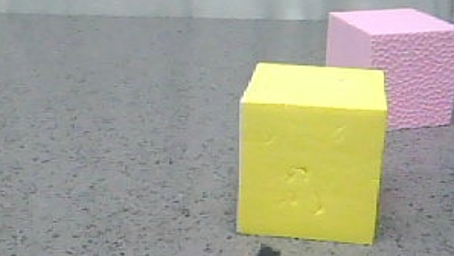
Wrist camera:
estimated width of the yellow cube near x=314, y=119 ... 5.8 centimetres
